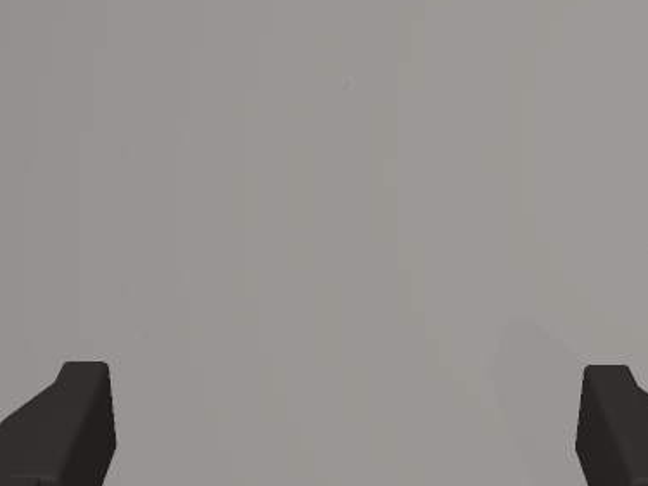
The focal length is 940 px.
How far does the point at (x=444, y=445) lie from the point of view of this shot? (Unit: cm)

28cm

In this picture, how far from the camera is the point at (x=266, y=317)? (Unit: cm)

31cm

How much distance separates the camera from the point at (x=334, y=108)? (Unit: cm)

31cm

I'm checking: the point at (x=365, y=159) further than 13cm from the camera? (Y/N)

Y

Which of the point at (x=26, y=267) and the point at (x=379, y=473) is at the front, depth-wise?

the point at (x=379, y=473)

What is the direct line distance between the point at (x=365, y=159) and the point at (x=63, y=175)? (Unit: cm)

11cm

I'd like the distance from the camera to the point at (x=63, y=175). (Unit: cm)

34cm

